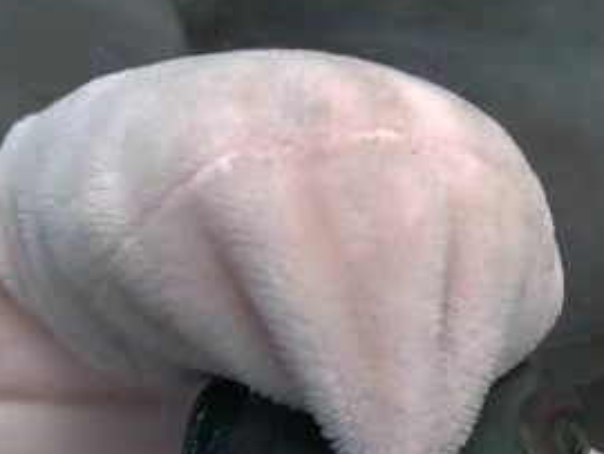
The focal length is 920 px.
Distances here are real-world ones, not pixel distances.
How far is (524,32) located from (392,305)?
772 mm

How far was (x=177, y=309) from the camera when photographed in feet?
0.245

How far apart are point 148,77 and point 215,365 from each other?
1.37 inches

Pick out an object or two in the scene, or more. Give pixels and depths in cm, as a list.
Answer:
- pillow (327, 269): 7.0 cm

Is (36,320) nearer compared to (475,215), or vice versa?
(475,215)

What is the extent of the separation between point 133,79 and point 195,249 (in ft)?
0.101

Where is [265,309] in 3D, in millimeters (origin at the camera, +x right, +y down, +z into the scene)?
(-3, 6, 70)

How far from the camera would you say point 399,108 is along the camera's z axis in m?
0.082

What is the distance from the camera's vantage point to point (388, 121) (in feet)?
0.261

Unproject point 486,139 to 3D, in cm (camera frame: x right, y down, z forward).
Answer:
(1.7, -0.8, 8.5)

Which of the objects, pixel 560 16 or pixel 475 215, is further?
pixel 560 16

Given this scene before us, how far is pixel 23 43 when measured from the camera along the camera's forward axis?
52.0 cm

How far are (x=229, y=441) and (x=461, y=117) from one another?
3.7 centimetres

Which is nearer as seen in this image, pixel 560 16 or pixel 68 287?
pixel 68 287

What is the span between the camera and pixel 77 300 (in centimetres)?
9.5

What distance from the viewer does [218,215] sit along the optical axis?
7.2 centimetres

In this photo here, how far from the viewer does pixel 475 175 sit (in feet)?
0.258

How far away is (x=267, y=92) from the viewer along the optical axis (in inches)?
3.27
